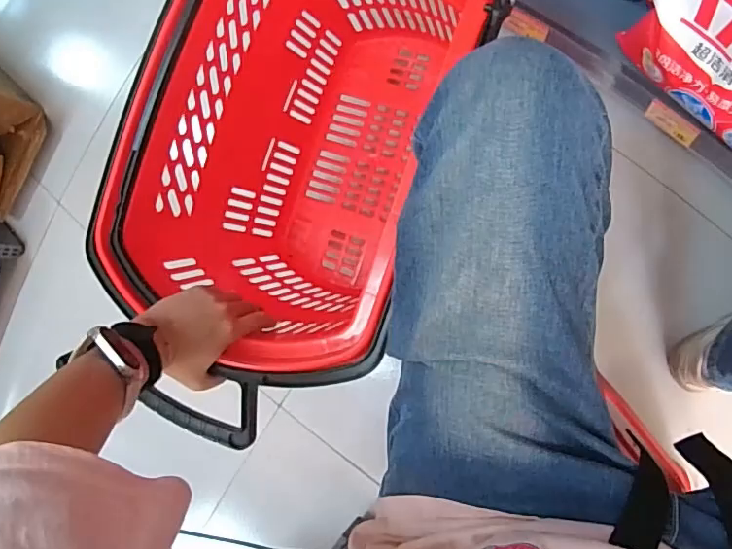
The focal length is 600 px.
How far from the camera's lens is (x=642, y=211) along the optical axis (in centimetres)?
71.5

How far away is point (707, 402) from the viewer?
679 mm

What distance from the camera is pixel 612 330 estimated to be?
0.736 meters

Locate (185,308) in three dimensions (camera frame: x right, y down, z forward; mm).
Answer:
(-155, 26, 494)

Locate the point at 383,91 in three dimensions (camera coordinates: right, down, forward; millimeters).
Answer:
(18, -242, 763)

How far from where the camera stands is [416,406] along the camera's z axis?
0.390m

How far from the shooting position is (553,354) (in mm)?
352

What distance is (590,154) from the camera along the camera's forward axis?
0.351 m

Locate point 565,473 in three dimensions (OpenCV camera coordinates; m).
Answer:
(0.127, 0.127, 0.353)

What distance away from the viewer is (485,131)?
1.117ft

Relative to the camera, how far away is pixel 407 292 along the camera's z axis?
1.255 feet

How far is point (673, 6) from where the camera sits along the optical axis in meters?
0.493
